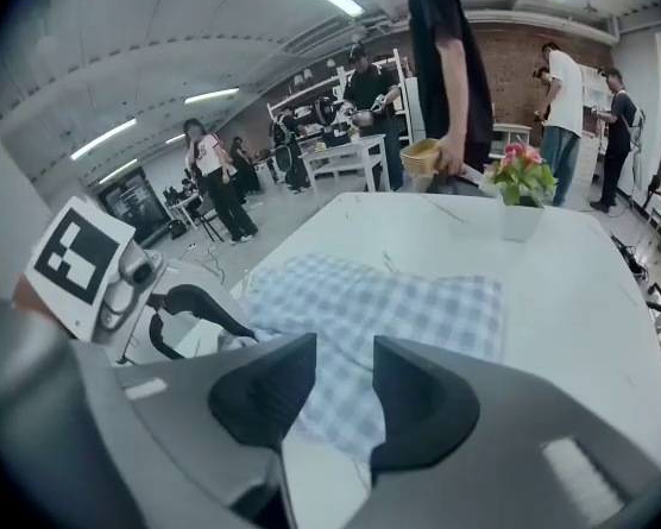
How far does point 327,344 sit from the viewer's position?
0.640 ft

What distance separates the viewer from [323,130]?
1453 millimetres

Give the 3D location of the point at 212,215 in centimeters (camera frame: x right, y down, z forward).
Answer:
(-186.6, -72.5, 250.1)

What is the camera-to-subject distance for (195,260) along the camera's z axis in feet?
8.251

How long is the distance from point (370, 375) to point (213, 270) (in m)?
2.470

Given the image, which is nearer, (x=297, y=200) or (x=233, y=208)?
(x=233, y=208)

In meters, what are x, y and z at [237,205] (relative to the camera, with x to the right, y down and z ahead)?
(-1.227, -0.750, 2.135)

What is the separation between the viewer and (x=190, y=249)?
3.012 m

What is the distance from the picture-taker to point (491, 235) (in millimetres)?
234

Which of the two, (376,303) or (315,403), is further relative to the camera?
(376,303)

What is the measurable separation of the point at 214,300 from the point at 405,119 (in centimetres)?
337.7

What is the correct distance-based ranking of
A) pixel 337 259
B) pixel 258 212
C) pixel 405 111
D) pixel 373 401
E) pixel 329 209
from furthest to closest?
1. pixel 258 212
2. pixel 405 111
3. pixel 329 209
4. pixel 337 259
5. pixel 373 401

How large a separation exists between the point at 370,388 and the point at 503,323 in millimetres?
158

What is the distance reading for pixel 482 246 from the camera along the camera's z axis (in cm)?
22.7

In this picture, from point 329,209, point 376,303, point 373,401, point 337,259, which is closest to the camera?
point 373,401

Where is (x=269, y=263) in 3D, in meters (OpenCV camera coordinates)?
(-0.128, -0.002, 0.368)

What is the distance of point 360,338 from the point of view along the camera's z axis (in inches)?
7.29

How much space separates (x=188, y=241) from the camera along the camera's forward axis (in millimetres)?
3424

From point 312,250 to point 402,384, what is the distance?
304 mm

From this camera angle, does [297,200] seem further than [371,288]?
Yes

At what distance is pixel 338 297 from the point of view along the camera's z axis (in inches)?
9.04

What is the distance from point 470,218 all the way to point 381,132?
6.289 ft

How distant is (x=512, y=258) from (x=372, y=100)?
199.1cm
